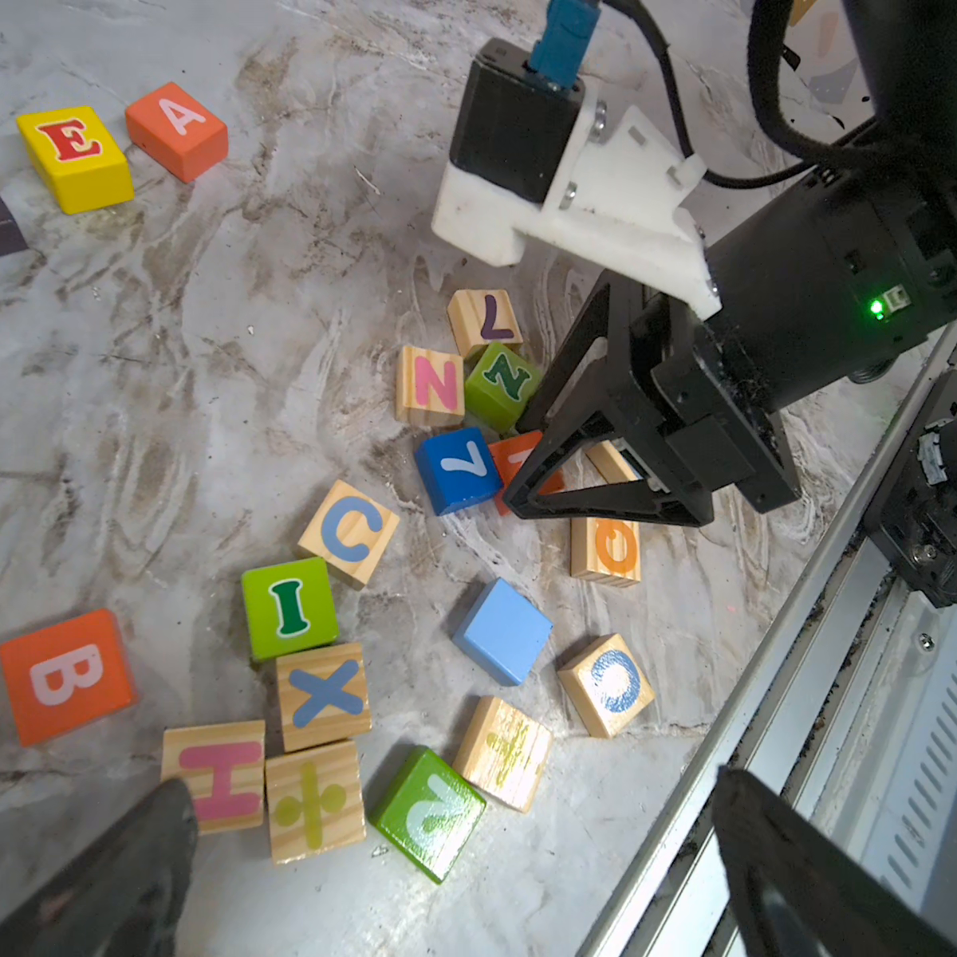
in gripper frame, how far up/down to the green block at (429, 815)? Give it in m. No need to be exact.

The gripper should go 0.09 m down.

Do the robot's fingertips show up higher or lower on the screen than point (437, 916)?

In the 2D image, the robot's fingertips appear higher than point (437, 916).

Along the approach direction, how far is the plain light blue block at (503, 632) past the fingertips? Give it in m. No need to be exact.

It's 0.11 m.

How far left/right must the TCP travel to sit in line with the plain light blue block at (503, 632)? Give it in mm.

About 17 mm right, I think.

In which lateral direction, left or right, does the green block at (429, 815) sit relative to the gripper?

The green block at (429, 815)? left.

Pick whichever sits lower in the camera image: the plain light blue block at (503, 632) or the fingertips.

The fingertips are lower in the camera image.

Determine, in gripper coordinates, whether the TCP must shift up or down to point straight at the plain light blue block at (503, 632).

You'd move down.

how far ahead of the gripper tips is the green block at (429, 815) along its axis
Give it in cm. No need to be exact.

6 cm more.

